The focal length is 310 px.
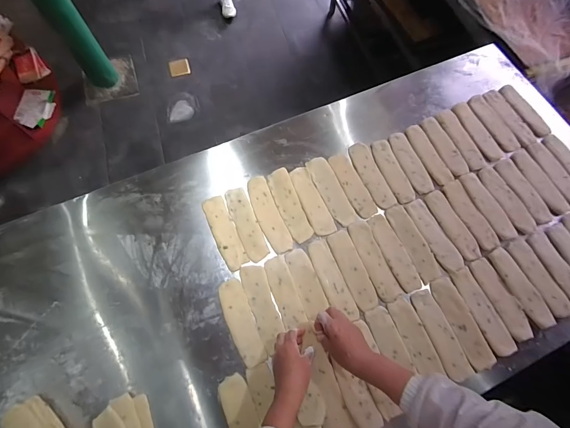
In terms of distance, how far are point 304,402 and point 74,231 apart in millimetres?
651

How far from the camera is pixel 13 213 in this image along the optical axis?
1657 millimetres

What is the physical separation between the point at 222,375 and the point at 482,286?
2.053ft

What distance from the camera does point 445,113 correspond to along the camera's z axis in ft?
3.002

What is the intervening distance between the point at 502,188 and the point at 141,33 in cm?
227.6

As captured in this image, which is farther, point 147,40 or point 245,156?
point 147,40

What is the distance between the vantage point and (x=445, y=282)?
738 mm

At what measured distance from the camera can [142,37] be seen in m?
2.056

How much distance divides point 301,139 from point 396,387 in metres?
0.629

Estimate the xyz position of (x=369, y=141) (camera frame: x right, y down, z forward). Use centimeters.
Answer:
(24.5, -21.1, 91.3)

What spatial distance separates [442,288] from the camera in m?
0.732

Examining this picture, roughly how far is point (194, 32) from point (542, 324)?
7.606ft

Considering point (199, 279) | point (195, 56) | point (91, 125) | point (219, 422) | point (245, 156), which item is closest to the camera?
point (219, 422)

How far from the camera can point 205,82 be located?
1.880 metres

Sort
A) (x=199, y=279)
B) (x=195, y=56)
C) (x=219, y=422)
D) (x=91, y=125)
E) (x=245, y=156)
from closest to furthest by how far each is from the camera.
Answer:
(x=219, y=422), (x=199, y=279), (x=245, y=156), (x=91, y=125), (x=195, y=56)

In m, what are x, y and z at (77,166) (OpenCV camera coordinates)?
(-1.120, -0.257, 1.693)

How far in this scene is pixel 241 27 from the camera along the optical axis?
2.132 meters

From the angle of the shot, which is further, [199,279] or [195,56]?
[195,56]

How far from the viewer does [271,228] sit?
2.539 ft

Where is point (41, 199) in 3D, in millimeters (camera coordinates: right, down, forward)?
(-1303, -80, 1678)

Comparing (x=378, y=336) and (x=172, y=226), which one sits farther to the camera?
(x=172, y=226)

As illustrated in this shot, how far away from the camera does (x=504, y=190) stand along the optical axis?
831 mm

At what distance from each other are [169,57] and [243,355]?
1962 mm
